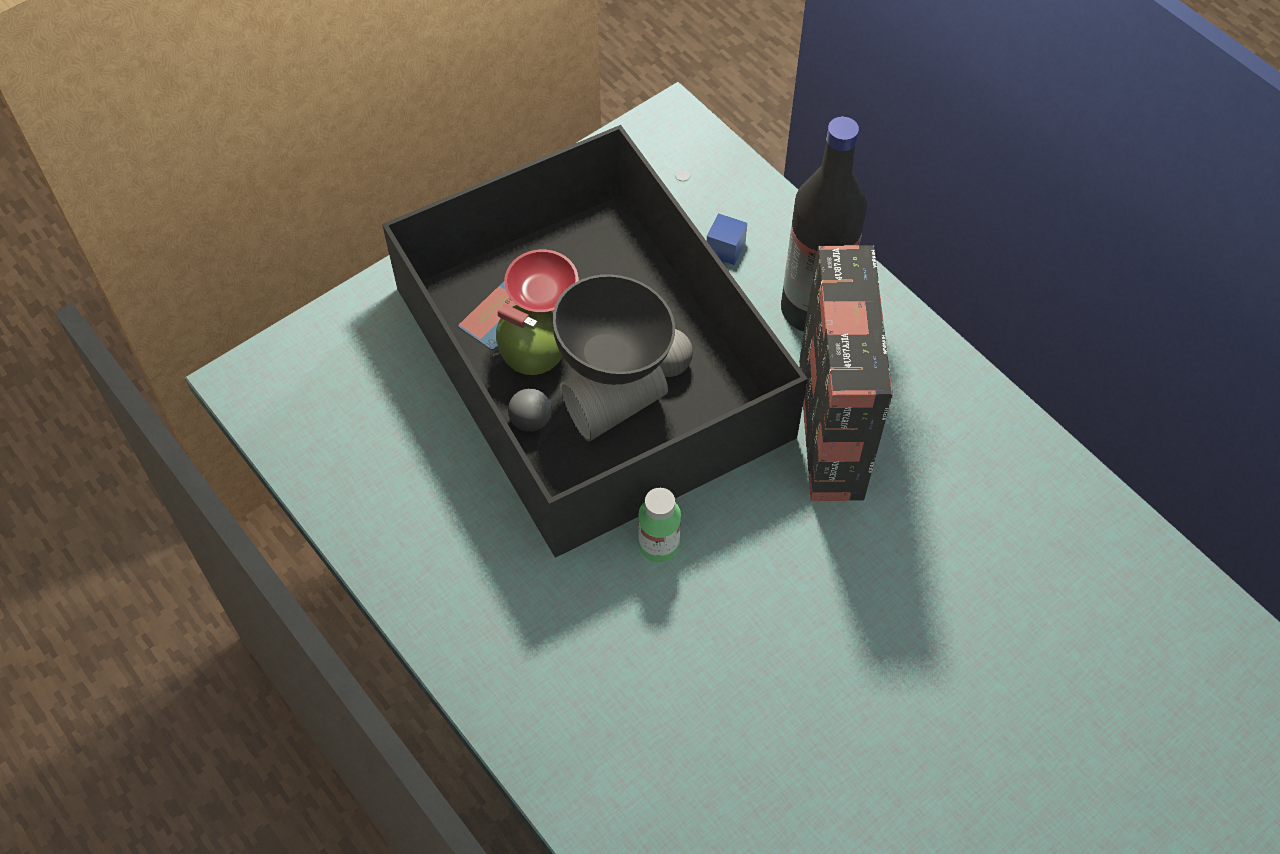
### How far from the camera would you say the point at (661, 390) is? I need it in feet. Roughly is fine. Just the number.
5

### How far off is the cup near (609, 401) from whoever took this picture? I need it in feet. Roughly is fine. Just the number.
5

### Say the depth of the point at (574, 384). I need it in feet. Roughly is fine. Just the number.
5

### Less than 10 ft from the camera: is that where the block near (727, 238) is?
yes

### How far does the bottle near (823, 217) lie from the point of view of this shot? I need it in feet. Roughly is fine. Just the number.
5

